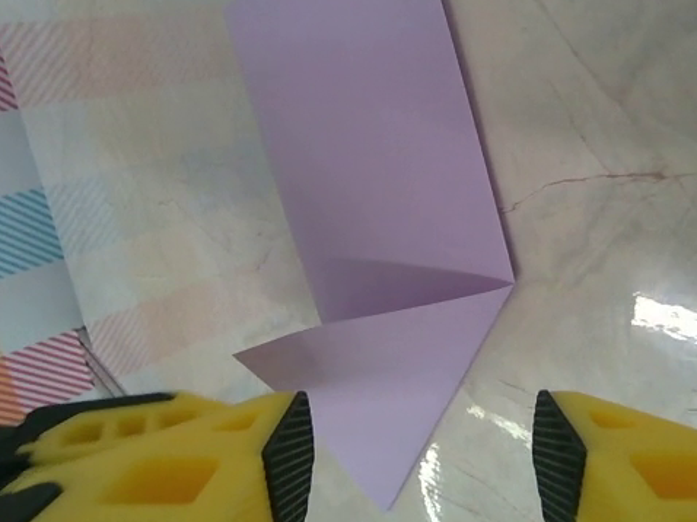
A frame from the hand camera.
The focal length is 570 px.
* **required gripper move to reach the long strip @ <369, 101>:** 0.6 inches left; 1.1 inches up; 3.6 inches forward
